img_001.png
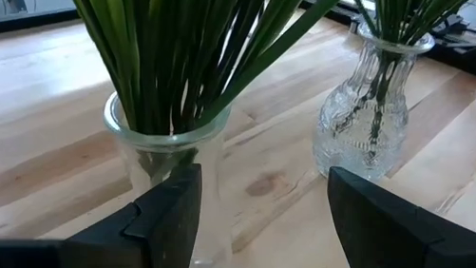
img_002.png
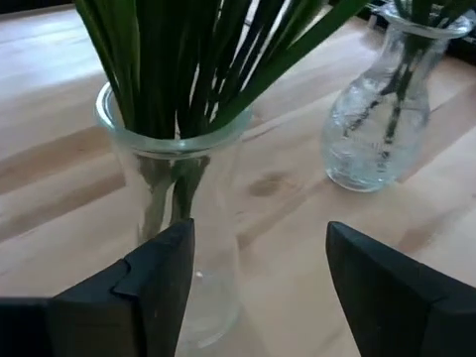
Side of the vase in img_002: right.
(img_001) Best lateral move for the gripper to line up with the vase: right.
